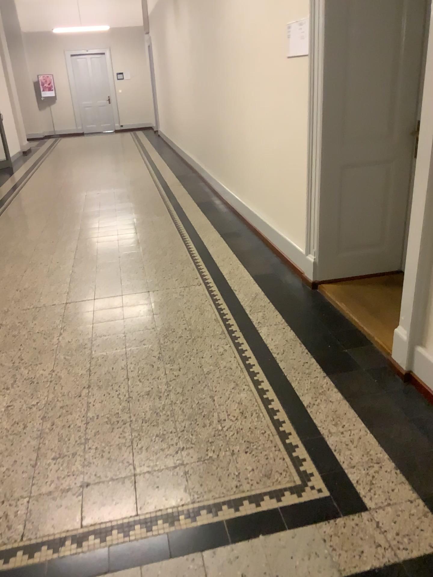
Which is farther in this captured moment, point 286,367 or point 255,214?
point 255,214

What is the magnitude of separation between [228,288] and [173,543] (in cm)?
214

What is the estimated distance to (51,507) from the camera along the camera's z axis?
70.4 inches

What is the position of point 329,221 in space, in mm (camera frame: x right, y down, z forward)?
(770, -415, 3234)

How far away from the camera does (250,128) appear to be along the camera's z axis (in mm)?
4379

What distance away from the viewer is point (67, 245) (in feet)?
15.5

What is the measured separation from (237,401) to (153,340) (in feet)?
2.64

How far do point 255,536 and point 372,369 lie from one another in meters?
1.17

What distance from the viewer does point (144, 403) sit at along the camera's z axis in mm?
2340

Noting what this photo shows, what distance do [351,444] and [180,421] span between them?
2.49 feet

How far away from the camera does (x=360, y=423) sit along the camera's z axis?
2107 millimetres

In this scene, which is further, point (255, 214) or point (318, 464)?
point (255, 214)

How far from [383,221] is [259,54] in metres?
1.77

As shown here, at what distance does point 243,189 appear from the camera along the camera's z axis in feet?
16.3

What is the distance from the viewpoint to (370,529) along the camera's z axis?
1622 mm

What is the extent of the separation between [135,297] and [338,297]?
1452 mm

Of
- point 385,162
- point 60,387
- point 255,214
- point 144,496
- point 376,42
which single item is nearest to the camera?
point 144,496

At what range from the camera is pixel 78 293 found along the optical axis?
3.64 meters

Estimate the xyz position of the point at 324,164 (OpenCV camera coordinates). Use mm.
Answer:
(700, -754, 3062)

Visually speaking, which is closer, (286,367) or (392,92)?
(286,367)

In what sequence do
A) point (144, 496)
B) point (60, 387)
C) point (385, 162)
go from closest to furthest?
point (144, 496) < point (60, 387) < point (385, 162)

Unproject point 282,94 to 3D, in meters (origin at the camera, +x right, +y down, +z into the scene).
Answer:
(0.49, -1.39, 3.55)

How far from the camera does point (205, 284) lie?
12.1 ft
